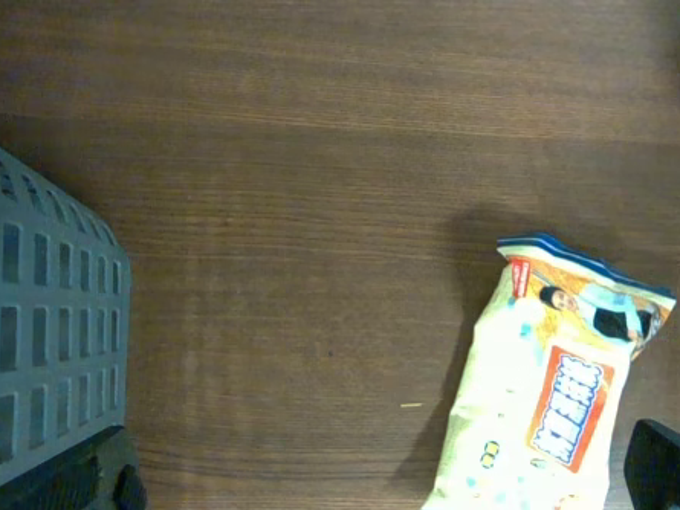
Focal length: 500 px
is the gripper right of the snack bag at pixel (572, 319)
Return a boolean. false
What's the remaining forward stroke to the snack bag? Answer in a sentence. The forward distance from the fingertips along the gripper's pointing direction to the snack bag is 8.7 inches.
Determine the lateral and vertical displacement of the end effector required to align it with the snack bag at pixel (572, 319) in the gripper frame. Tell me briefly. You'd move 5.0 inches right and 4.1 inches down.
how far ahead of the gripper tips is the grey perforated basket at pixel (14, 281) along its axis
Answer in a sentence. The gripper's remaining advance to be level with the grey perforated basket is 4.3 inches.
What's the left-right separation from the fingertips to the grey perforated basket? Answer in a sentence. Seen from the wrist camera, the grey perforated basket is offset from the fingertips by 6.0 inches left.
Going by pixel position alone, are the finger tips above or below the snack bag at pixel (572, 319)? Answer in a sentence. The finger tips appear below the snack bag at pixel (572, 319) in the 2D image.
